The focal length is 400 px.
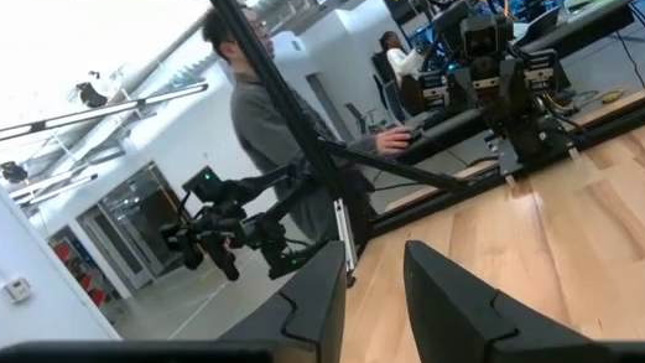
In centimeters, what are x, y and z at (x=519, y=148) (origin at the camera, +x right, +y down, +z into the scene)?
(34.1, -5.8, 67.8)

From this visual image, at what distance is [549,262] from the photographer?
435 mm

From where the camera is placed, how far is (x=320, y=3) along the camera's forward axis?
513.3 centimetres

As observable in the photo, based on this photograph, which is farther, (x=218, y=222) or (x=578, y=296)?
(x=218, y=222)

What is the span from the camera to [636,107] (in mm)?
636

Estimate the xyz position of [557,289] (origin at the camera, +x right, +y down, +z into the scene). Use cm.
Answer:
(23.6, 10.8, 38.8)

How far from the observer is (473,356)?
64 millimetres

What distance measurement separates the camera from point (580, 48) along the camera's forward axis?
0.959 m

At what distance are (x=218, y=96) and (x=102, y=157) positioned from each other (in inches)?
62.96

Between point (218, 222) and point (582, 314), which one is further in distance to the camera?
point (218, 222)

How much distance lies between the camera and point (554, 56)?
514 mm

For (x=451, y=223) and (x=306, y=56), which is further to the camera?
(x=306, y=56)

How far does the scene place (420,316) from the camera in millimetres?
91

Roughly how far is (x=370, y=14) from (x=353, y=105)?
117.1 cm

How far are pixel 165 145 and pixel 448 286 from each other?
5483mm

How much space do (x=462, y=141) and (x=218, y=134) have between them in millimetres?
4503

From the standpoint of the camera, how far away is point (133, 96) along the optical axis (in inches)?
195.01

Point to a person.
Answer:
(272, 123)
